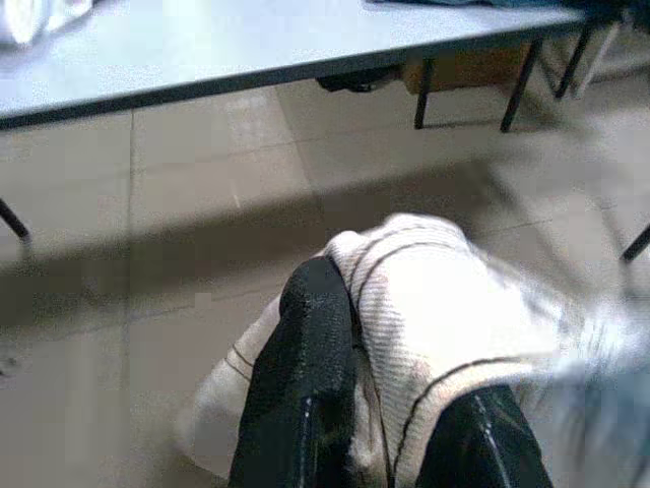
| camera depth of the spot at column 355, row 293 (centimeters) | 8 |
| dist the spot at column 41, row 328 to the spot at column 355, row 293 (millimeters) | 1099 |
